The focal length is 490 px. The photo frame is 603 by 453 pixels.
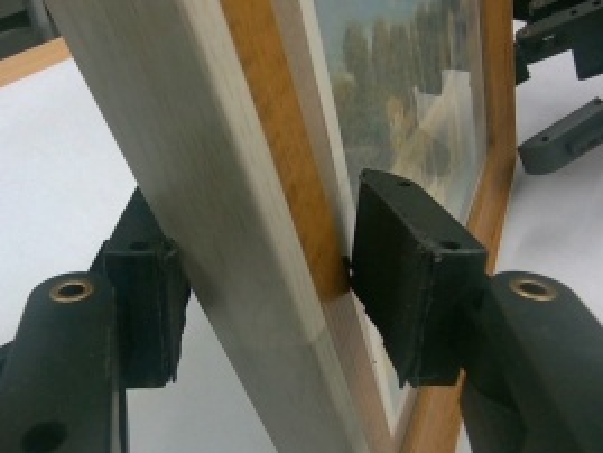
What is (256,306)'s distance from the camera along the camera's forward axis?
85 millimetres

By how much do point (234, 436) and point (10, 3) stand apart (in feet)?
5.956

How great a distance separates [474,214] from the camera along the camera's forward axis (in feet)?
0.805

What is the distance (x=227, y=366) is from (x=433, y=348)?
5.19 inches

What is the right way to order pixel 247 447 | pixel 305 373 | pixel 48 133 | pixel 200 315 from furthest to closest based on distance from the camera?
pixel 48 133 > pixel 200 315 > pixel 247 447 > pixel 305 373

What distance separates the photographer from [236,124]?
0.068 m

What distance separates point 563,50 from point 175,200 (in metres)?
0.285

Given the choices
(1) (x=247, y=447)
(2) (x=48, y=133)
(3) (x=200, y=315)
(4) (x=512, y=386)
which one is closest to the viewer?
(4) (x=512, y=386)

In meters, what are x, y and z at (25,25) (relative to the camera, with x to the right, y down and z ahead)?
(-1.004, -0.735, 1.658)

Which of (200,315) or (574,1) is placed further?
(574,1)

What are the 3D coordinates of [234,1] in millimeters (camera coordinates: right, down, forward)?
(-10, -32, 68)

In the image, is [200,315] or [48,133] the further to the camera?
[48,133]

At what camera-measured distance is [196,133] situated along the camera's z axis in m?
0.069

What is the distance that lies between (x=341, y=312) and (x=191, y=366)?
119 millimetres

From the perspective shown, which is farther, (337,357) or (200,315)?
(200,315)

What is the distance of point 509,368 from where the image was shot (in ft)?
0.218

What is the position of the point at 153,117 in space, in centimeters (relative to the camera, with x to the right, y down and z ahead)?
(-2.2, -1.6, 7.0)

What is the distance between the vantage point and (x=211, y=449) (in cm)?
17.4

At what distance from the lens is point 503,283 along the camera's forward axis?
0.257ft

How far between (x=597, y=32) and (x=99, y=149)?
29.6cm

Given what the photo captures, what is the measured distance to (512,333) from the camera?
2.67 inches

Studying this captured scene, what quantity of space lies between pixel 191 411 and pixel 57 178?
0.589 feet

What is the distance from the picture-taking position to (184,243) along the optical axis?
0.082 meters
